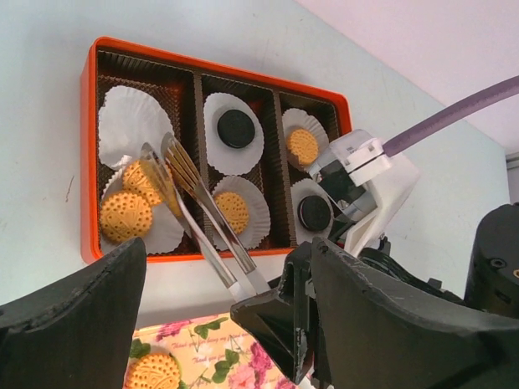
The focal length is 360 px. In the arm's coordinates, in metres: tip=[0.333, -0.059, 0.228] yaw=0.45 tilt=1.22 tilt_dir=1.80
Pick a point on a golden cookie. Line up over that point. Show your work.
Golden cookie: at (154, 372)
Spot straight below the gripper: (108, 278)
Offset right in the image: about 0.044 m
Offset up in the image: about -0.082 m
Image right, in the arm's axes = (cos(yaw), sin(yaw)) = (cos(0.45), sin(0.45)) = (0.900, 0.435)
Image up, in the arm's axes = (-sin(yaw), cos(yaw)) = (-0.435, 0.900)
Move = offset right * image right + offset up * image up = 0.044 * (0.900, 0.435) + (-0.082) * (-0.435, 0.900) = (0.075, -0.055) m
Target = tip + move = (0.333, -0.059) + (0.075, -0.055) = (0.408, -0.114) m
Length of the move = sqrt(0.075^2 + (-0.055)^2) = 0.093 m
Already lined up (within 0.02 m)? 0.093 >= 0.02, so no
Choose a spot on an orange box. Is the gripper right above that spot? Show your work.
Orange box: at (201, 74)
Spot straight below the gripper: (108, 278)
Offset right in the image: about 0.068 m
Offset up in the image: about 0.214 m
Image right, in the arm's axes = (cos(yaw), sin(yaw)) = (cos(0.45), sin(0.45)) = (0.900, 0.435)
Image up, in the arm's axes = (-sin(yaw), cos(yaw)) = (-0.435, 0.900)
Move = offset right * image right + offset up * image up = 0.068 * (0.900, 0.435) + 0.214 * (-0.435, 0.900) = (-0.032, 0.222) m
Target = tip + move = (0.333, -0.059) + (-0.032, 0.222) = (0.301, 0.163) m
Length of the move = sqrt((-0.032)^2 + 0.222^2) = 0.224 m
Lined up (within 0.02 m)? 0.224 >= 0.02, so no
